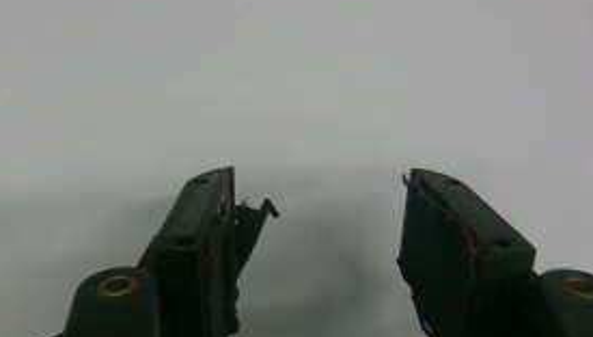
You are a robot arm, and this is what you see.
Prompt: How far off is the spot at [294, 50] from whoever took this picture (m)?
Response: 0.162 metres

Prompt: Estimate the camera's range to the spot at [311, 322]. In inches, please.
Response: 4.3 inches

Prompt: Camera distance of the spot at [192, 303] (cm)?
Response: 7.3 centimetres

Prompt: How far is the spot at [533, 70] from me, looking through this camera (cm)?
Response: 17.0 centimetres

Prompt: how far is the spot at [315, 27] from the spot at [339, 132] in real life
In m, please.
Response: 0.047 metres

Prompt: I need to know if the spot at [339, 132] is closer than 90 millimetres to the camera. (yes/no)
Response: no

